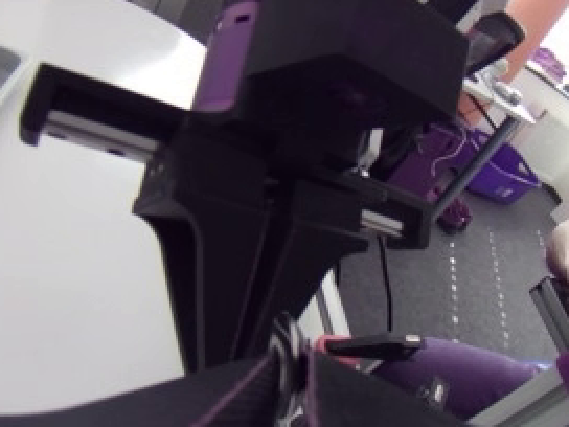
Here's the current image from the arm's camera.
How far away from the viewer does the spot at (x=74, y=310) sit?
364 millimeters
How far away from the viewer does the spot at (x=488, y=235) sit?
2525 millimeters
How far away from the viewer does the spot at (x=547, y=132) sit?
3135 millimeters
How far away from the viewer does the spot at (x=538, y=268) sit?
2558 millimeters
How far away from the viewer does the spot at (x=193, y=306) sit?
151 millimeters
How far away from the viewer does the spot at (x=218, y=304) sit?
138 millimeters
